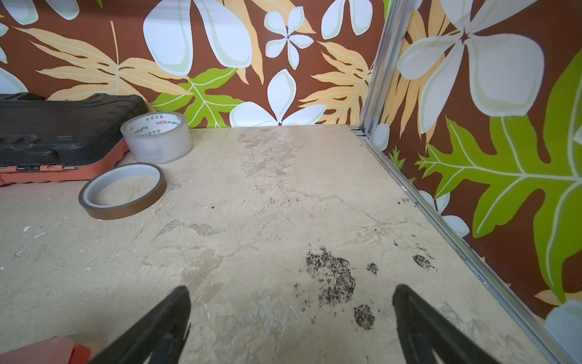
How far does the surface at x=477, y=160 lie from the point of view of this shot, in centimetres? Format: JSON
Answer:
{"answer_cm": 28.5}
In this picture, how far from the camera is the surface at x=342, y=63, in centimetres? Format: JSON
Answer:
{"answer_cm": 44.6}
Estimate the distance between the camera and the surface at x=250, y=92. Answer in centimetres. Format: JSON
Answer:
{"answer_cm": 44.7}
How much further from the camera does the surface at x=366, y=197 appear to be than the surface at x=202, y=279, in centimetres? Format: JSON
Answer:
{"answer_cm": 10.0}
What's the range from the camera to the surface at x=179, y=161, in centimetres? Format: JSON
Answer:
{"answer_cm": 33.9}
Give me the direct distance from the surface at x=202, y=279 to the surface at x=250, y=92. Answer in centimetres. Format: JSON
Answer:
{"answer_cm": 36.6}
